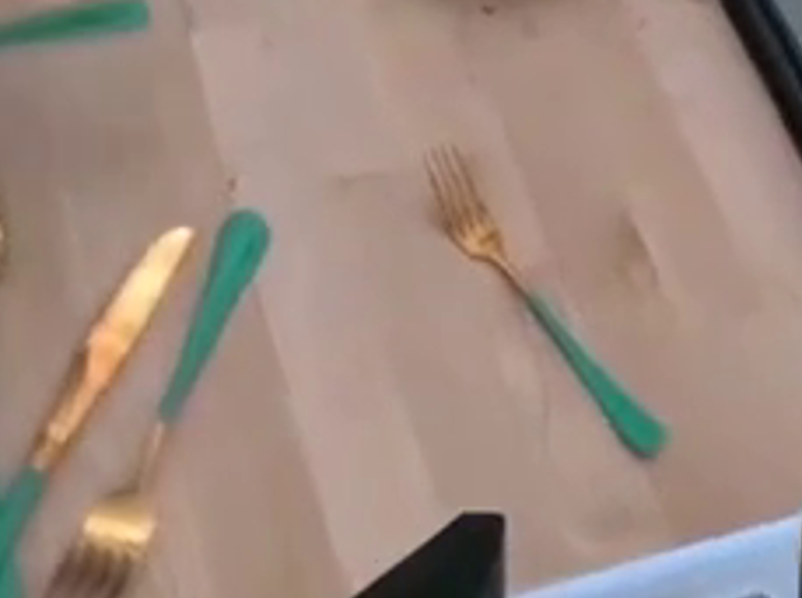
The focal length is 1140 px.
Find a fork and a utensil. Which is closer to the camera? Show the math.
Fork: at (464, 215), depth ≈ 54.5 cm
Utensil: at (106, 557), depth ≈ 42.8 cm
Comparison: 42.8 < 54.5
Closer: utensil
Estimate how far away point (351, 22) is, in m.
0.586
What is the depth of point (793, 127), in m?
0.622
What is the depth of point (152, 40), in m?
0.550
